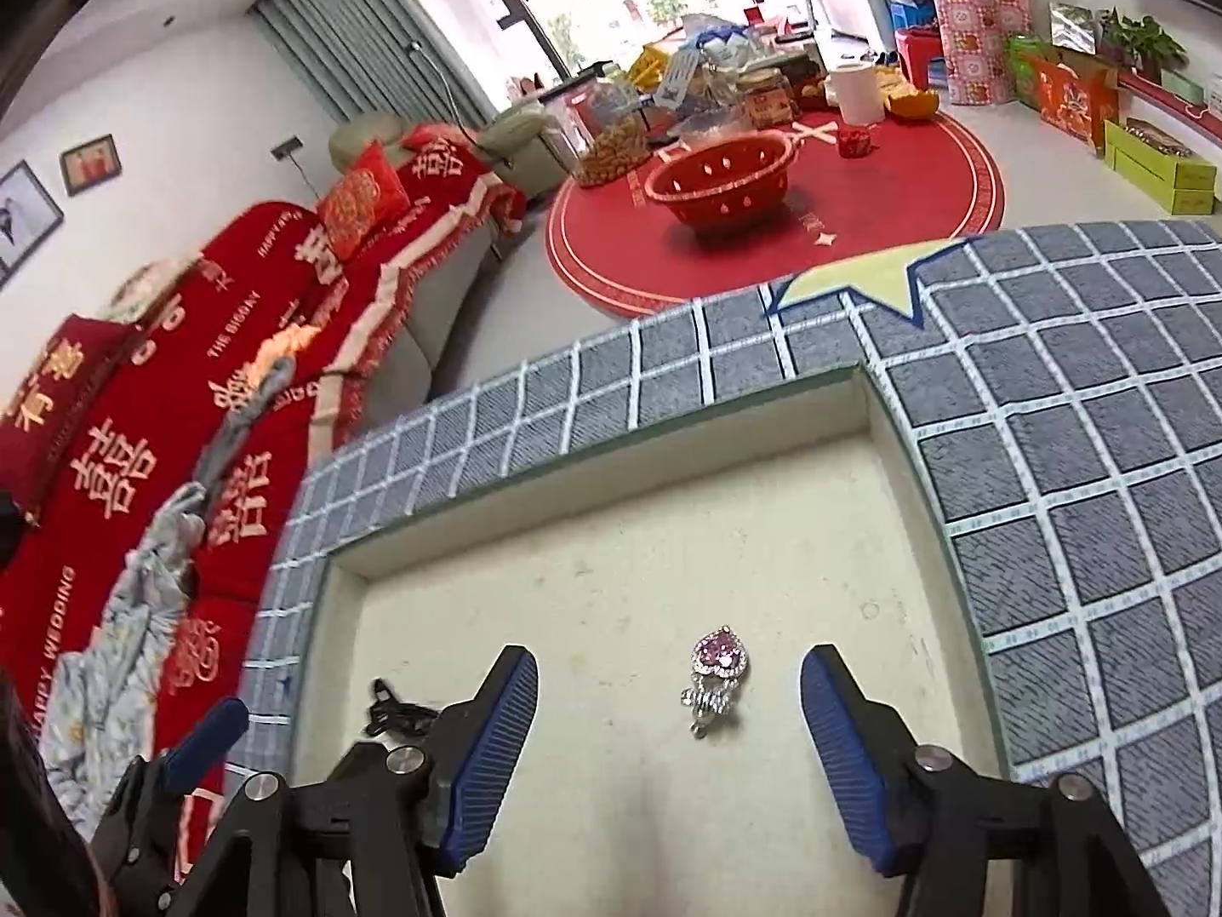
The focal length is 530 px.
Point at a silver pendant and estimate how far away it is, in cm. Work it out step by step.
Position in the image: (721, 656)
Opposite edges: (694, 735), (730, 629)
Size in pixels = √((730 − 694)² + (735 − 629)²) = 112 px
True size ≈ 3.7 cm
Depth = focal length × true size ÷ size in pixels = 530 × 3.7 ÷ 112 = 17.5 cm
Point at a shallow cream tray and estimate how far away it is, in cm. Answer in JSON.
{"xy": [664, 890], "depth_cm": 13.7}
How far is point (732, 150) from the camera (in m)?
0.54
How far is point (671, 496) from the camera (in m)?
0.21
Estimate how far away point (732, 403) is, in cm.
18.3
